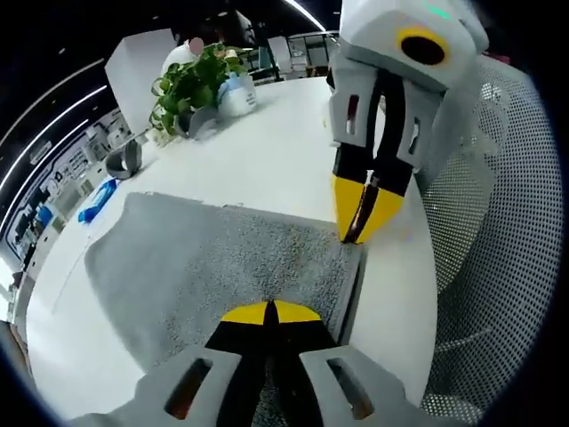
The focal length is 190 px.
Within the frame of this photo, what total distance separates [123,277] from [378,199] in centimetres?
28.1

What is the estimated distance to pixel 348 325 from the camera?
0.103 meters

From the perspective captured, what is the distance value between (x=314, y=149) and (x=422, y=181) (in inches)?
6.52

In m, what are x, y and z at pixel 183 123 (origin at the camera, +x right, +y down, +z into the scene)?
(-0.306, -0.305, 0.506)

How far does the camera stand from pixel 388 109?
0.099 metres

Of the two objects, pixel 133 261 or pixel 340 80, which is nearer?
pixel 340 80

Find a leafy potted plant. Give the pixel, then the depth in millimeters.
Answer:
(191, 84), 425 millimeters

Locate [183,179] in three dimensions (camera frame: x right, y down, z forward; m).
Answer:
(-0.169, -0.067, 0.306)

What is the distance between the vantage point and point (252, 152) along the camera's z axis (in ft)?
1.016

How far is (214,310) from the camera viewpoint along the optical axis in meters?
0.123

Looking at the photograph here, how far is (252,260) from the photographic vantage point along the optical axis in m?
0.148

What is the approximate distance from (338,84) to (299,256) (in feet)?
0.412

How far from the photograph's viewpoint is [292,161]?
0.258 m

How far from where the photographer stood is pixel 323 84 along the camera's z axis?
820mm

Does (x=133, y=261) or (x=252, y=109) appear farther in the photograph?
(x=252, y=109)

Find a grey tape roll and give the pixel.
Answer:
[124,160]

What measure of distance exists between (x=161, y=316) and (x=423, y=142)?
24.8 cm

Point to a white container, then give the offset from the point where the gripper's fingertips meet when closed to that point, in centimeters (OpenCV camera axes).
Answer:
(236,96), offset (-12.4, -42.7, 37.1)

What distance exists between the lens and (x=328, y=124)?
10.9cm

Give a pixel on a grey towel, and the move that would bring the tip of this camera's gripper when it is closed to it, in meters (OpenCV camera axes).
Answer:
(204, 267), offset (-0.061, -0.006, 0.028)

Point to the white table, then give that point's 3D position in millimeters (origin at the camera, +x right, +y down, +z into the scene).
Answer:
(267, 133), at (-21, -171, 363)
